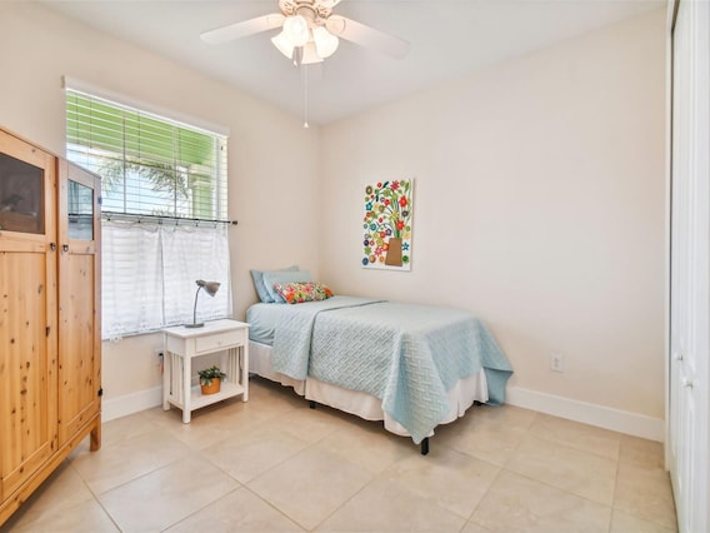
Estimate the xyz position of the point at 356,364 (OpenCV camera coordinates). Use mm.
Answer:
(14, 642, 2348)

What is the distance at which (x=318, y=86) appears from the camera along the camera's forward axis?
3.19 metres

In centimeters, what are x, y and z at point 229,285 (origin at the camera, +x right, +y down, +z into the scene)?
(-111, 17, 319)

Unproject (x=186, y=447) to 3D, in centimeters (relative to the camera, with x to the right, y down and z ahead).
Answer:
(-100, 107, 215)

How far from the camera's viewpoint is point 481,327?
109 inches

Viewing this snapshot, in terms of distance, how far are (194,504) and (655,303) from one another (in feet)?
9.14

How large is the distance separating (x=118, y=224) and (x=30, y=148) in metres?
1.08

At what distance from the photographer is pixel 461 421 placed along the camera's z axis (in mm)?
2479

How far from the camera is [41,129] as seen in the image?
2210 millimetres

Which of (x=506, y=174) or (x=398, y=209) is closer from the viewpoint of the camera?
(x=506, y=174)

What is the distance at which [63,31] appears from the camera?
2.30 meters

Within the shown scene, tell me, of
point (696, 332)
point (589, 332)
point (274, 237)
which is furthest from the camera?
point (274, 237)

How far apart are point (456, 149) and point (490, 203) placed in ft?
1.84

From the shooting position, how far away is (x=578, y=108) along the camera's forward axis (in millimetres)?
2447

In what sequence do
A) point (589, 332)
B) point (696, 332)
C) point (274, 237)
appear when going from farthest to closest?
point (274, 237) > point (589, 332) > point (696, 332)

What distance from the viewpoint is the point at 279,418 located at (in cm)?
254

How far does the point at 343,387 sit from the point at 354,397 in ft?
0.33

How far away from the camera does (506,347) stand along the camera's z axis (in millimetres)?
2778

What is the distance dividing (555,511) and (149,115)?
3487mm

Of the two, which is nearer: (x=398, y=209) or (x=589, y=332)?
(x=589, y=332)

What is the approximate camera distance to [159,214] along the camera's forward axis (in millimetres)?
2770

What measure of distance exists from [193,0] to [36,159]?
4.34 ft

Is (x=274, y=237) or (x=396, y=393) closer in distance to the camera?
(x=396, y=393)
